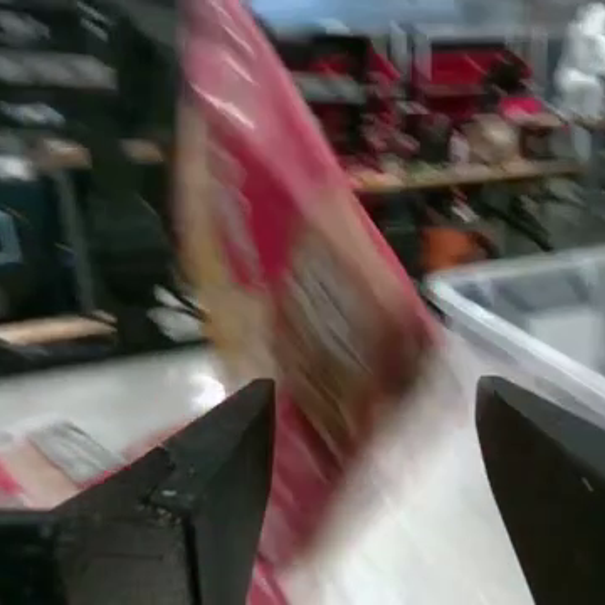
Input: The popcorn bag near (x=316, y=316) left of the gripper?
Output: yes
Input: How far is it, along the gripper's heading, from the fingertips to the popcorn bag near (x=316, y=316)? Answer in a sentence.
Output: Depth-wise, along the approach, the popcorn bag near (x=316, y=316) lies in front of the fingers by 1.7 centimeters.
